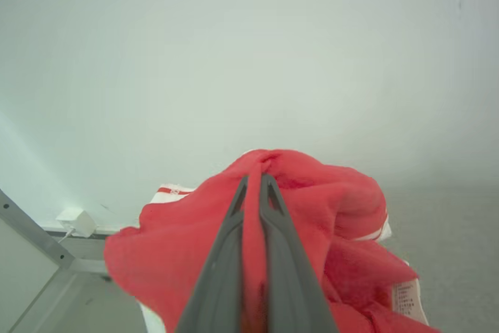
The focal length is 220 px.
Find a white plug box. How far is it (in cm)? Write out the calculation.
Position in the image: (76, 222)
Edges: (65, 210), (90, 235)
Size in pixels = sqrt((90 - 65)**2 + (235 - 210)**2) = 35 px
True size ~ 11.6 cm
Distance from the camera = focal length * true size / size in pixels = 220 * 11.6 / 35 = 72.9 cm
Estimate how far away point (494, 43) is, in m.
0.317
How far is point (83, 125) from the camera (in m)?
0.521
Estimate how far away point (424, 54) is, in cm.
34.4
